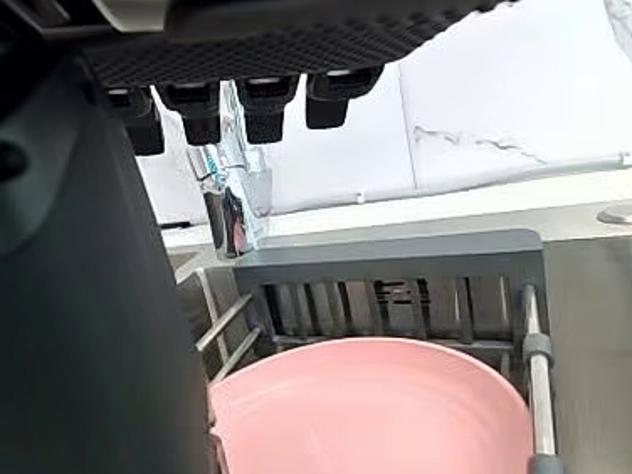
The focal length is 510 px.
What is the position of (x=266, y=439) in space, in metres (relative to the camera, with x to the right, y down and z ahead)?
(-0.027, 0.109, 0.275)

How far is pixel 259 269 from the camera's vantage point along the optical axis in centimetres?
38.0

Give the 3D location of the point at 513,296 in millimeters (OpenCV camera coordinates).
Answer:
(114, 35, 321)

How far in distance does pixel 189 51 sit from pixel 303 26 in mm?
16

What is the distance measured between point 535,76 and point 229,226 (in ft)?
0.883

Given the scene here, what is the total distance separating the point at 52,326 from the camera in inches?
1.99

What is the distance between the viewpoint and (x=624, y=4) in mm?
394

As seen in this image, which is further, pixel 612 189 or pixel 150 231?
pixel 612 189

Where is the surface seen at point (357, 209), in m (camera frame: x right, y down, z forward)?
(0.036, -0.025, 0.468)

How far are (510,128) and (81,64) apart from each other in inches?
17.14

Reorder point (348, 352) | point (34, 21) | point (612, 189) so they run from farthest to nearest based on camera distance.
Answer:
point (612, 189), point (348, 352), point (34, 21)

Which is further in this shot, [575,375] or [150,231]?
[575,375]

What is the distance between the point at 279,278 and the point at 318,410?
0.381 feet

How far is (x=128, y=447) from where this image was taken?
0.060m

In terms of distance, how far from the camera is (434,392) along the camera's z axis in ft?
0.849

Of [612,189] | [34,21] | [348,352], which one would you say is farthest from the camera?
[612,189]

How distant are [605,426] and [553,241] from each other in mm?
115

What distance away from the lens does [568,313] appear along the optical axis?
32.3cm

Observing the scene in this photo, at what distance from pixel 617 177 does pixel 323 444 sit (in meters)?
0.321

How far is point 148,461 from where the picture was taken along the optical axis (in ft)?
0.204

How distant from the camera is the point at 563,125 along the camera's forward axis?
432 mm

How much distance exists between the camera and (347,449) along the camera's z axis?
251 millimetres
